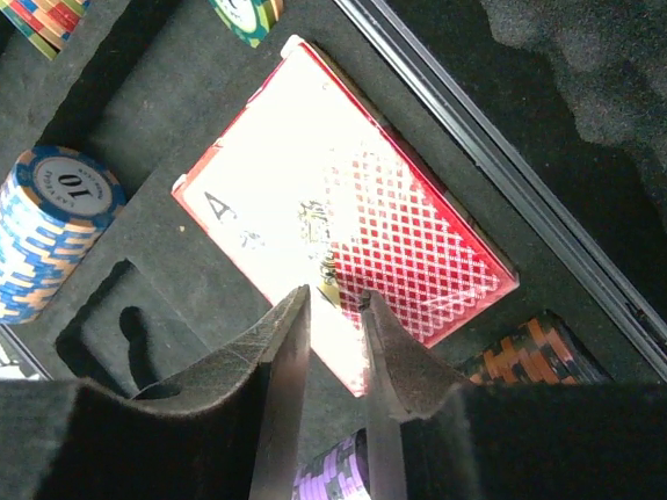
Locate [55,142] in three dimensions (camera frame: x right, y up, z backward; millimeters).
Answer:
(-107, 42, -196)

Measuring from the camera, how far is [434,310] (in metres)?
0.146

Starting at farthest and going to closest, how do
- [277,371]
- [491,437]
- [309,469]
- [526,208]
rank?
[309,469] > [526,208] > [277,371] > [491,437]

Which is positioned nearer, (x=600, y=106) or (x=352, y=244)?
(x=600, y=106)

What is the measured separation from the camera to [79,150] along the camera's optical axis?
0.210m

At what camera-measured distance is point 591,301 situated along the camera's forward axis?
0.458ft

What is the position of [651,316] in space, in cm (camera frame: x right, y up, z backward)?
(8.5, -1.8, -13.1)

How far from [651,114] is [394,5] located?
6.7cm

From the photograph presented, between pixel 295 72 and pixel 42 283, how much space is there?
0.135 m

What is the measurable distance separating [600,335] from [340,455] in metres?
0.095

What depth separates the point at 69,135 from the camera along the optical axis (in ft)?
0.652

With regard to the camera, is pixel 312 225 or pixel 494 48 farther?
pixel 312 225

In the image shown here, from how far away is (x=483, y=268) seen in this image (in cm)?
13.8

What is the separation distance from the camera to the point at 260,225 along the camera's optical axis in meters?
0.157

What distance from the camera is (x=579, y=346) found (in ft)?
0.456

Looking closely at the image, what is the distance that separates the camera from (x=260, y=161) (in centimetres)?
15.0

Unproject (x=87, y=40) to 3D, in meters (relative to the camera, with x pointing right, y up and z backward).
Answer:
(-0.082, 0.070, -0.169)

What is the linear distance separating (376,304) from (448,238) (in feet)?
0.095

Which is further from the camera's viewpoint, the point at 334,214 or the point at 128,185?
the point at 128,185

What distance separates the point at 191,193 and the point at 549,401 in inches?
5.67

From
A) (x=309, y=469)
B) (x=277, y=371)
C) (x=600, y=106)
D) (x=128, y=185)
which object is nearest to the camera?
(x=277, y=371)

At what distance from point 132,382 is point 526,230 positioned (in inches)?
7.06

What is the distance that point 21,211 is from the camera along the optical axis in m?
0.178
